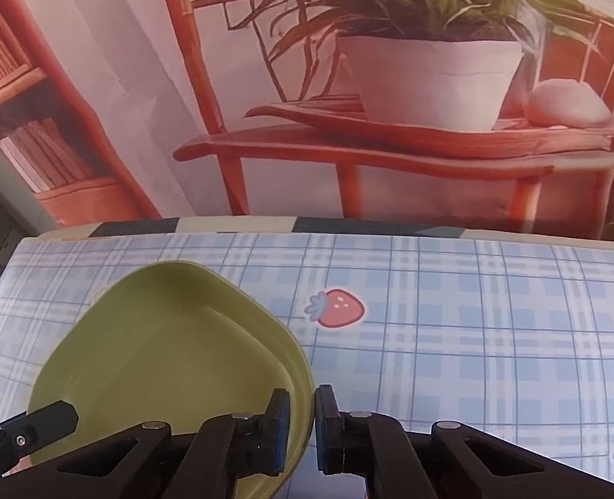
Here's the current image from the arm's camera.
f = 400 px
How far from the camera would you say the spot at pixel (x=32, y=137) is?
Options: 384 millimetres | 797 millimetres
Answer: 384 millimetres
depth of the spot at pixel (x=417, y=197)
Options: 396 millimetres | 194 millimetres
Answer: 396 millimetres
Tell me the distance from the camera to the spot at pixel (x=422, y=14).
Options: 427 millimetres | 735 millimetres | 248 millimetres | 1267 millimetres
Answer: 248 millimetres
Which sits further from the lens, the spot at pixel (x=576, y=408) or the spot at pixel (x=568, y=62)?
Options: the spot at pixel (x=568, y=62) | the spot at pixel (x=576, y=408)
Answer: the spot at pixel (x=568, y=62)
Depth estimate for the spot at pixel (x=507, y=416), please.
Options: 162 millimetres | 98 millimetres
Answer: 162 millimetres
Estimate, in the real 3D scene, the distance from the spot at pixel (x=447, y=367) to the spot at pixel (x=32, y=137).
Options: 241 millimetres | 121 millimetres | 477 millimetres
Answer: 477 millimetres
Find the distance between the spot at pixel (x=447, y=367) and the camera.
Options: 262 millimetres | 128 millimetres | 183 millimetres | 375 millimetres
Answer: 183 millimetres
